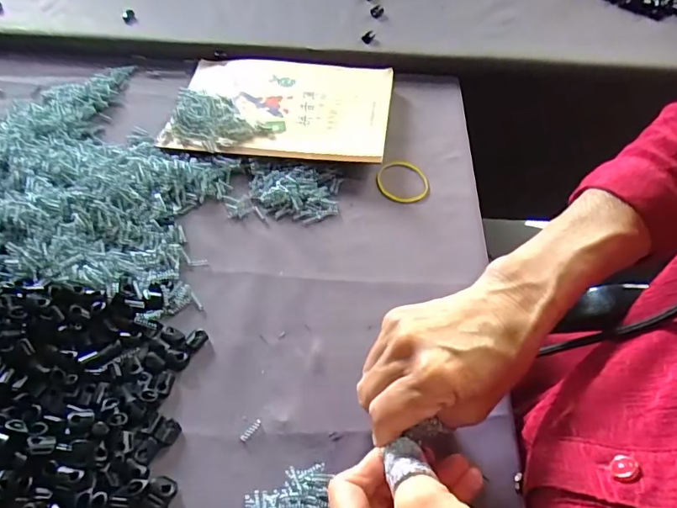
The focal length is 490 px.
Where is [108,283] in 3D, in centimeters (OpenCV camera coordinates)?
(-16.6, 2.2, 35.3)

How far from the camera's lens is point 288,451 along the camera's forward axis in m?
0.298

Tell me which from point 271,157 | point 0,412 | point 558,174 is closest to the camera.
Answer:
point 0,412

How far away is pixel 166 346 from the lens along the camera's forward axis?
1.087ft

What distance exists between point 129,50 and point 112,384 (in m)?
0.396

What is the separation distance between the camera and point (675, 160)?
29.0cm

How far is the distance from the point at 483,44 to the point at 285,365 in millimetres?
422

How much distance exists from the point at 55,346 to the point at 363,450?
21.2 cm

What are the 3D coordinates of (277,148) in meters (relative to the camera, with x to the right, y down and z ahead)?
(-0.056, -0.096, 0.446)

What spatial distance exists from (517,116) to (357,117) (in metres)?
0.272

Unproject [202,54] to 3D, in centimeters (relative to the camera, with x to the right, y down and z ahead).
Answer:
(-15.1, -22.2, 54.3)

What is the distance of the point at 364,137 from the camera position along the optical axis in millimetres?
452

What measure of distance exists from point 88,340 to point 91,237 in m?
0.088

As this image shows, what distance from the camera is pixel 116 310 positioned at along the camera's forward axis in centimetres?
34.4

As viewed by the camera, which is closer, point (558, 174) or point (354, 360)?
point (354, 360)

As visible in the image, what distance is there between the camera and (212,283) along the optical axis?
37.3 centimetres

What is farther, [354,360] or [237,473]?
[354,360]

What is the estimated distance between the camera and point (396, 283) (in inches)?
14.82

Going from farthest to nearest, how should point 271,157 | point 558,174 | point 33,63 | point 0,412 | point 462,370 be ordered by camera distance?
point 558,174, point 33,63, point 271,157, point 0,412, point 462,370

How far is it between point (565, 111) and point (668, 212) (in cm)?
40.7

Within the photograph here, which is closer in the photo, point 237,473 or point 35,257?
point 237,473

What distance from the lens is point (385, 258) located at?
389mm

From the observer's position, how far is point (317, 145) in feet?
1.452
